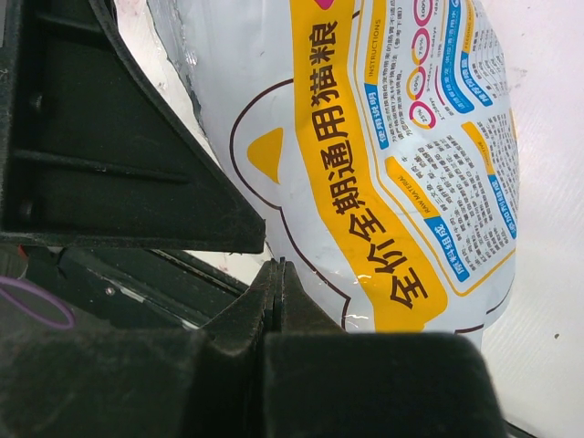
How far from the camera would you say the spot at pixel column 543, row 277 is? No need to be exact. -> 36 centimeters
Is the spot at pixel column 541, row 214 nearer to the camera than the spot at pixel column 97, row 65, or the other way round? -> the spot at pixel column 97, row 65
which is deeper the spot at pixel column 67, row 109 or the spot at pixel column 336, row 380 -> the spot at pixel column 67, row 109
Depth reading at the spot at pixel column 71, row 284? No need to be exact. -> 50 centimeters
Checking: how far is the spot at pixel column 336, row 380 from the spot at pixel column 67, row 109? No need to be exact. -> 12 centimeters
